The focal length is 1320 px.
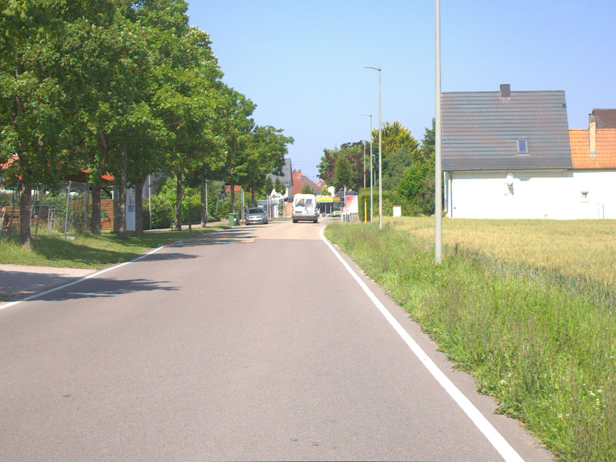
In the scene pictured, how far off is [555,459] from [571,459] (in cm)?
39

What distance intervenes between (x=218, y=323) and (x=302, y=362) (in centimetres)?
428

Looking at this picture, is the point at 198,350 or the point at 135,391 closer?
the point at 135,391

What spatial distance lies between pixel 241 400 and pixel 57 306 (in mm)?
10110

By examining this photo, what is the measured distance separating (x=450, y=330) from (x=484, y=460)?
733 cm

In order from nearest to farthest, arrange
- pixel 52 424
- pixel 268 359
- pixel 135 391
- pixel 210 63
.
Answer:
pixel 52 424 → pixel 135 391 → pixel 268 359 → pixel 210 63

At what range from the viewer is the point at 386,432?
902cm

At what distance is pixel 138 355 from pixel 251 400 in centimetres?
337

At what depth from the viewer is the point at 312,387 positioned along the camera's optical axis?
11.3 m

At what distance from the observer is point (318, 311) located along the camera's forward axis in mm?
19380

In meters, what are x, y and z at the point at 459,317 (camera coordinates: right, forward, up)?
(1.64, 14.27, -0.93)

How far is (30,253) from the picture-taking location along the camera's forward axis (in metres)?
34.2

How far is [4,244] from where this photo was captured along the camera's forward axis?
34.8 m

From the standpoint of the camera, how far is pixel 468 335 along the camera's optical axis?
549 inches

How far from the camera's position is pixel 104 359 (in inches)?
523

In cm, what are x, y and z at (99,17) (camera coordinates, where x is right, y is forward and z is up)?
(-576, 3641, 586)

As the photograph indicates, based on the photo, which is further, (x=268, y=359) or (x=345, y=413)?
(x=268, y=359)

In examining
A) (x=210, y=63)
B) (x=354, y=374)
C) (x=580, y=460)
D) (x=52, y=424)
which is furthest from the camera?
(x=210, y=63)

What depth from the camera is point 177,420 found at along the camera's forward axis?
31.1 feet

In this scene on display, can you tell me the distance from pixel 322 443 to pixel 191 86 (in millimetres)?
42099

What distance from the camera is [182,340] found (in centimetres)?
1508

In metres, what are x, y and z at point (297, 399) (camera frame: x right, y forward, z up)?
(-0.08, 10.55, -1.33)

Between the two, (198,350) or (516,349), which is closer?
(516,349)
